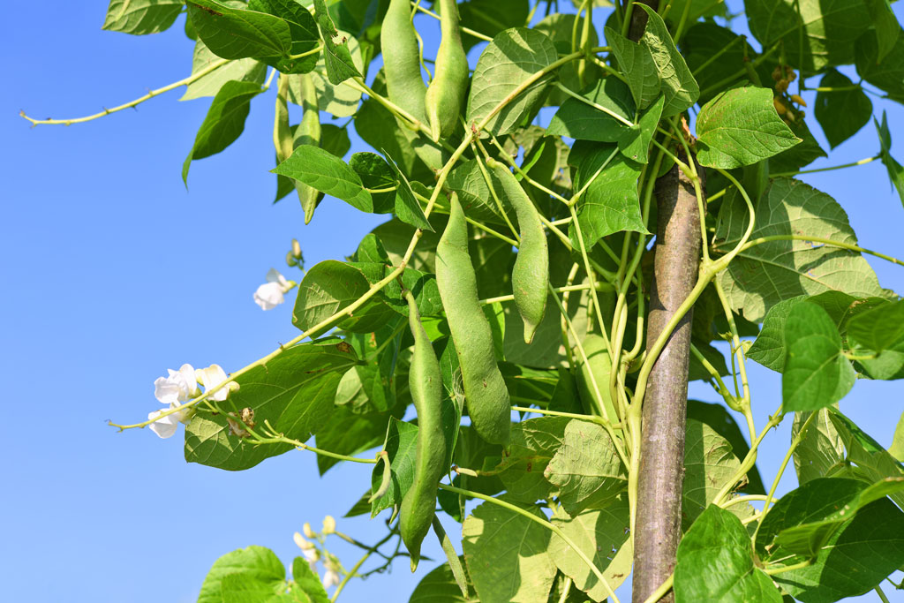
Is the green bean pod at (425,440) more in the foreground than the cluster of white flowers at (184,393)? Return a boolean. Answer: true
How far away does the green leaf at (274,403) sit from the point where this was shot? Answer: 0.651 metres
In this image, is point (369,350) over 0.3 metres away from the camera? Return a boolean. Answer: true
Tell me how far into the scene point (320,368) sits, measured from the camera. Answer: 0.660 metres
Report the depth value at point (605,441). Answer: 0.608 metres
